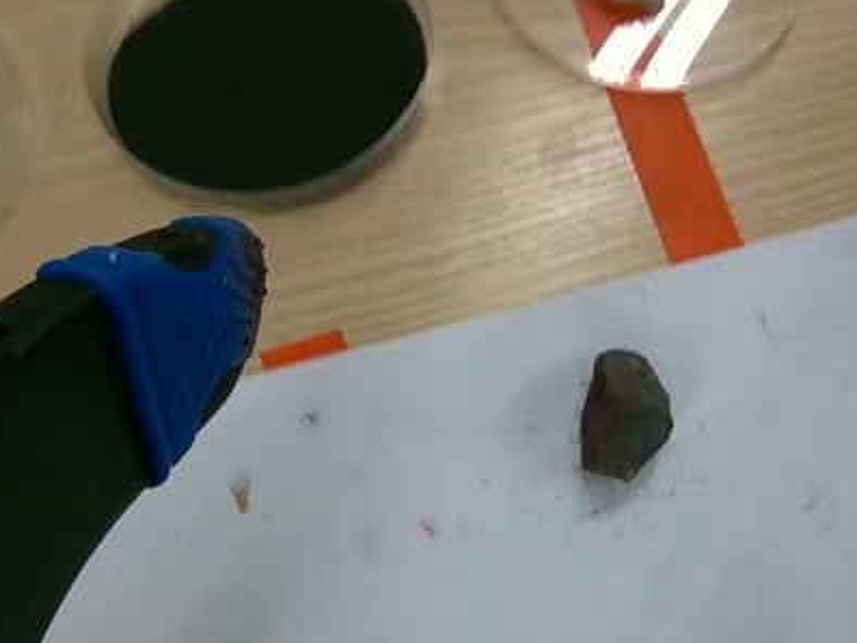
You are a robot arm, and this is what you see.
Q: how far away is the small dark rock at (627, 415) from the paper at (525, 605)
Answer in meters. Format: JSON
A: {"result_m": 0.048}
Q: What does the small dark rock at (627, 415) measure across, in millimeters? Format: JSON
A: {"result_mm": 22}
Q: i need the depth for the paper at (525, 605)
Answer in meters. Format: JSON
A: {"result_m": 0.185}
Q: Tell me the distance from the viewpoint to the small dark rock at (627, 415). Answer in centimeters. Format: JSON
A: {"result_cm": 17.9}
